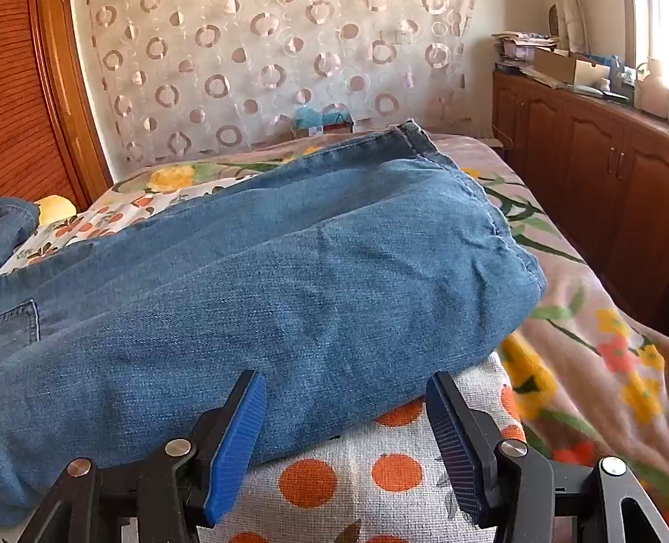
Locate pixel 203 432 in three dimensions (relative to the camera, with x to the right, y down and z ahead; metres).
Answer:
(-0.034, 0.041, 0.081)

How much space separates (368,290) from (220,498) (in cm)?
11.4

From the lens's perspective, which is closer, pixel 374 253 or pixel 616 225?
pixel 374 253

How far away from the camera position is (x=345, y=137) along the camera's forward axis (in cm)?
125.6

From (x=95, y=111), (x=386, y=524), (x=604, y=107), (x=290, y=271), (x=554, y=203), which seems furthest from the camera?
(x=95, y=111)

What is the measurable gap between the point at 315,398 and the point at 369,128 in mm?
1952

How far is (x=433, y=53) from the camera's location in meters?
1.611

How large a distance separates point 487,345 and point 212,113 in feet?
6.774

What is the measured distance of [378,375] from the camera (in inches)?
5.76

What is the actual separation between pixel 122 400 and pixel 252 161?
47.10 inches

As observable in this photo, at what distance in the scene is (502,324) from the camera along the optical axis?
17.0 centimetres

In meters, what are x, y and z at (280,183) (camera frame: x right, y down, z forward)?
(-0.045, -0.074, 0.291)

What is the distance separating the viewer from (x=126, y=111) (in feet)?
5.744

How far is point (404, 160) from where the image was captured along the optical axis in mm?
281

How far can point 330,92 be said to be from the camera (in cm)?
179.9

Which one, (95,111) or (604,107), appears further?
(95,111)

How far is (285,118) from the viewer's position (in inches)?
73.67

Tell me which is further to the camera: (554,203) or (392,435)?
(554,203)

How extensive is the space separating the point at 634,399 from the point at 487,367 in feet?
1.168

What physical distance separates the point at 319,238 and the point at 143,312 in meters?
0.092

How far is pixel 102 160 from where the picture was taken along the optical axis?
1.882 metres

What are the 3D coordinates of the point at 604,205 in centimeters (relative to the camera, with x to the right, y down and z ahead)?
(95.8, -25.3, 99.1)

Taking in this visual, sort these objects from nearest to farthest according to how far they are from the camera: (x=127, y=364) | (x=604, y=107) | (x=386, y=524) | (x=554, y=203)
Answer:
(x=386, y=524), (x=127, y=364), (x=604, y=107), (x=554, y=203)
